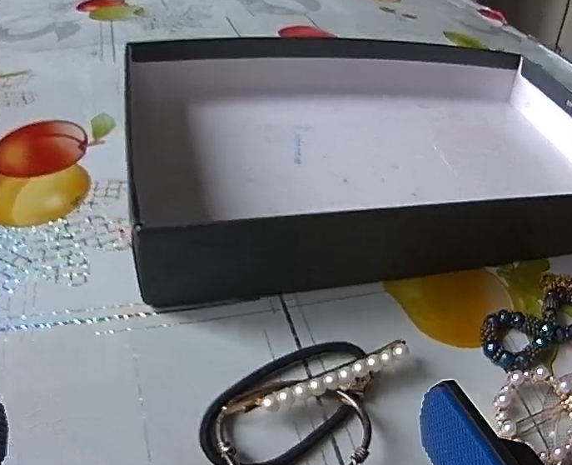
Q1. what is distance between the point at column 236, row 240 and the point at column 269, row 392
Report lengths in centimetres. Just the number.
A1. 5.3

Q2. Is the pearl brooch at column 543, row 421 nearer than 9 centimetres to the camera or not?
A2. No.

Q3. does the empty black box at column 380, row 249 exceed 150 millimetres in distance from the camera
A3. Yes.

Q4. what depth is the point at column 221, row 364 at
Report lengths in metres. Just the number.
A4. 0.175

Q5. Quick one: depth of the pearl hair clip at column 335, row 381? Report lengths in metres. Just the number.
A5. 0.165

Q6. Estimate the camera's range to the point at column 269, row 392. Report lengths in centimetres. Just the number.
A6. 16.6

